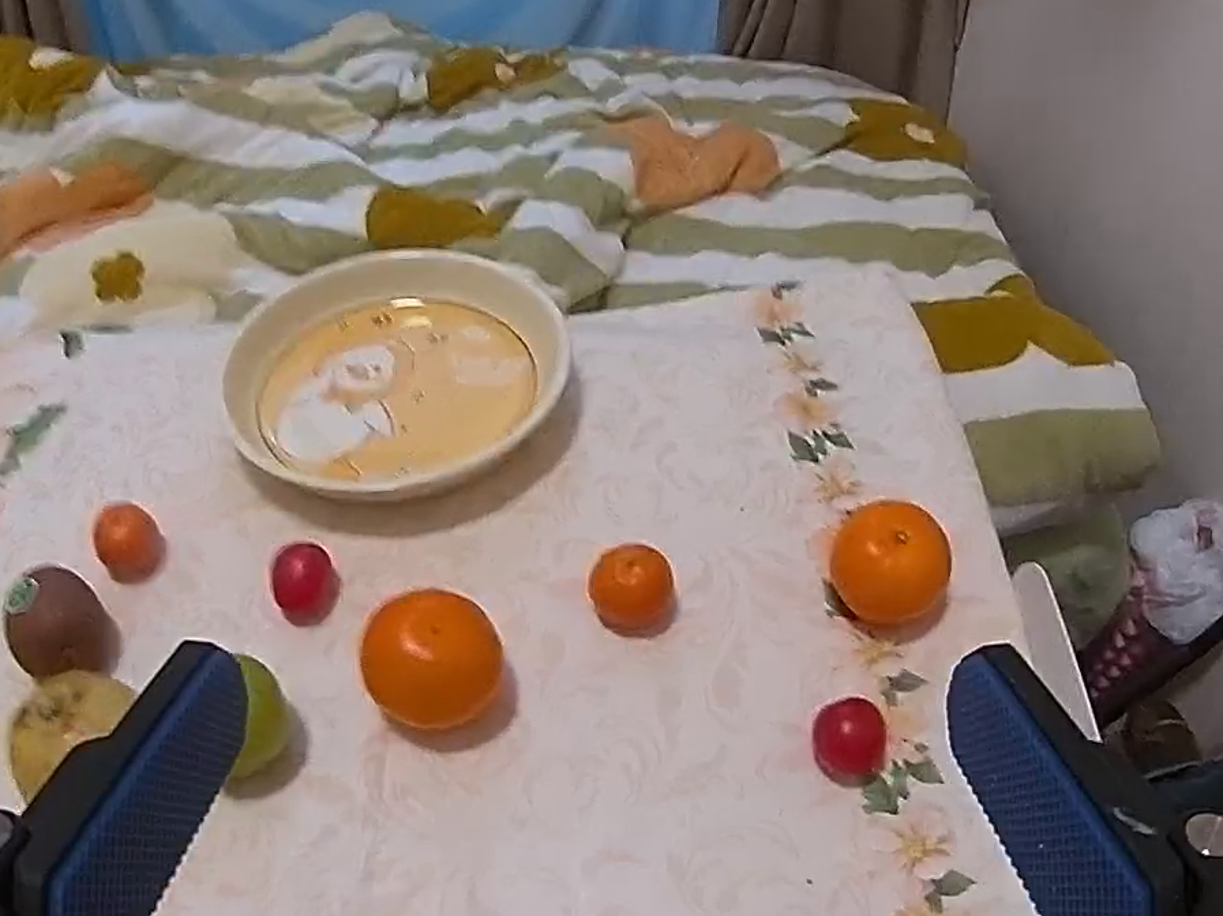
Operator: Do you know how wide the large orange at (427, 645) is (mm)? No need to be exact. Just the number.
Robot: 56
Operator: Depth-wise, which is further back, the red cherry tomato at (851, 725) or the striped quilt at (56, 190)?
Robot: striped quilt
